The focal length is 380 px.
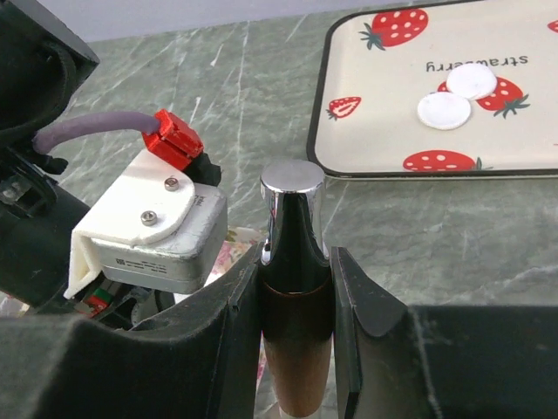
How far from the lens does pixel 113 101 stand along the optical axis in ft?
1.88

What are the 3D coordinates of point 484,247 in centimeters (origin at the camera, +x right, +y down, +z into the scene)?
(17.4, 3.2, 30.4)

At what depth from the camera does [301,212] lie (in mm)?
98

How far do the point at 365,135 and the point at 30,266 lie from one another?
314 mm

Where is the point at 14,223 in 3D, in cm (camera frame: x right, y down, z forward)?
(-12.1, 0.7, 18.6)

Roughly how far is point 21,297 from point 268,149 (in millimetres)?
285

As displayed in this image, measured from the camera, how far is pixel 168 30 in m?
0.64

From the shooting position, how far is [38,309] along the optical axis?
19.3 centimetres

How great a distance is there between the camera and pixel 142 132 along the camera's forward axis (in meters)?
0.16

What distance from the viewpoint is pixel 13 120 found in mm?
175

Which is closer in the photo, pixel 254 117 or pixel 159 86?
pixel 254 117

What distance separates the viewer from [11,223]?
18.5cm

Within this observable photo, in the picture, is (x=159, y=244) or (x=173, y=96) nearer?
(x=159, y=244)

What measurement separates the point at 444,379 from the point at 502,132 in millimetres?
390

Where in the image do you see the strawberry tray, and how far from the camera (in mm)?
[550,122], 339 mm

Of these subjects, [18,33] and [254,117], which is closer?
[18,33]

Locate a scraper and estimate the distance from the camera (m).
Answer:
(293, 227), 0.101 m

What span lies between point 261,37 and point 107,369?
57.4 cm

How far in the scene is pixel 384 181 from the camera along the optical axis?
0.37m
